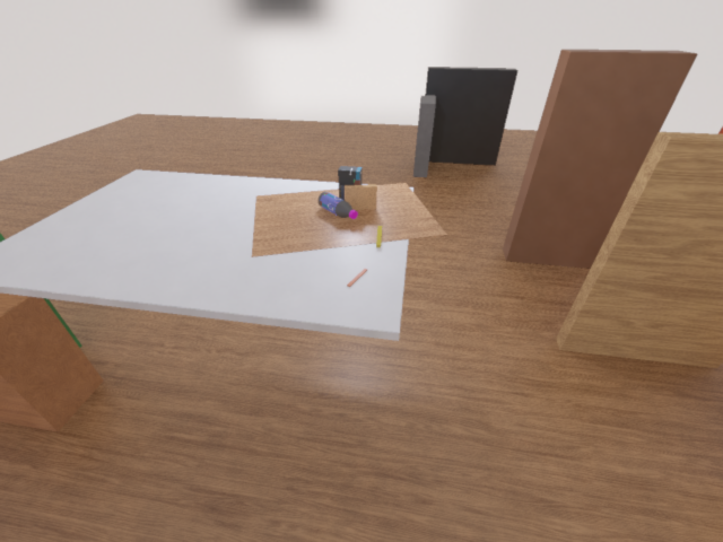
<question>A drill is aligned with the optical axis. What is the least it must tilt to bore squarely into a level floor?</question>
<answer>Roughly 53°.</answer>
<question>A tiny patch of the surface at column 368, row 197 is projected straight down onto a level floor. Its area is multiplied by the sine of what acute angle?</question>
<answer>Roughly 0°.</answer>
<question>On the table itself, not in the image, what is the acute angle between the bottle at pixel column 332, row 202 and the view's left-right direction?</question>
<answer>Roughly 48°.</answer>
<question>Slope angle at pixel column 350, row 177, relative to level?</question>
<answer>Roughly 90°.</answer>
